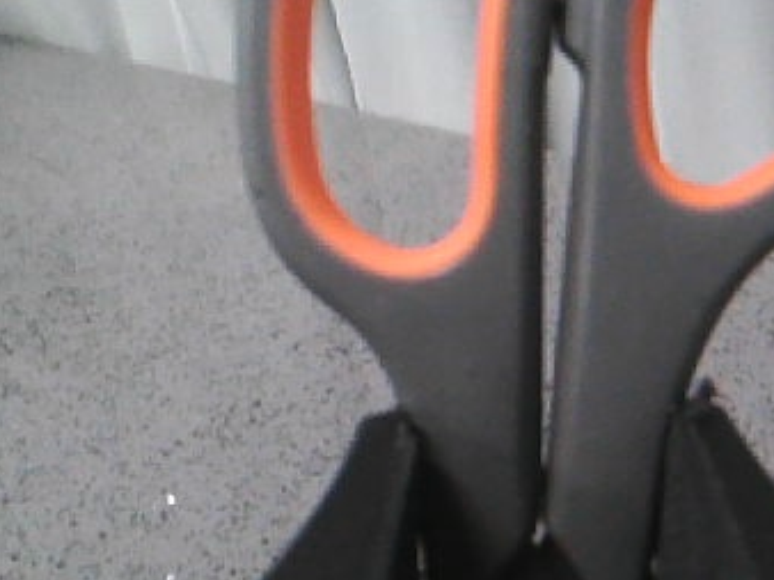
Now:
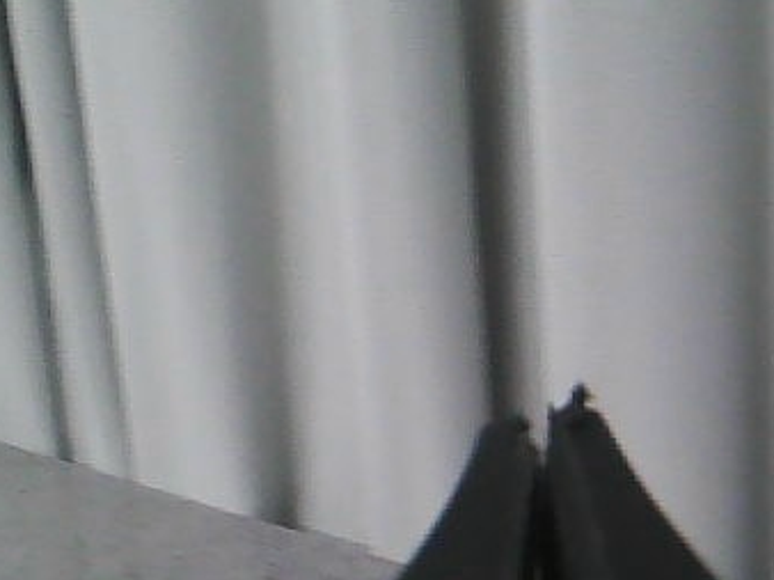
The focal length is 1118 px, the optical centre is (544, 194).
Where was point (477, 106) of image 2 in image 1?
out of view
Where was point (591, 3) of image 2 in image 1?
out of view
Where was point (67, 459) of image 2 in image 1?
hidden
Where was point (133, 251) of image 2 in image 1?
out of view
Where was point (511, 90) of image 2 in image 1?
out of view
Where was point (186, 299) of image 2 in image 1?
out of view
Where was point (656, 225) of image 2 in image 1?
out of view
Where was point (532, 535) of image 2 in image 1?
on the gripper
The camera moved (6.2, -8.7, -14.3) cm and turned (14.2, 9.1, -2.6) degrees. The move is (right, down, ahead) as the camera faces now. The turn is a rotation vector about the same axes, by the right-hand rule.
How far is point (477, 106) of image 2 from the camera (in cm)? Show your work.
Match in image 1: out of view, so can't triangulate
Depth ≈ 55.7 cm
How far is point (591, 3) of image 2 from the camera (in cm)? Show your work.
Match in image 1: out of view, so can't triangulate
Depth ≈ 47.8 cm
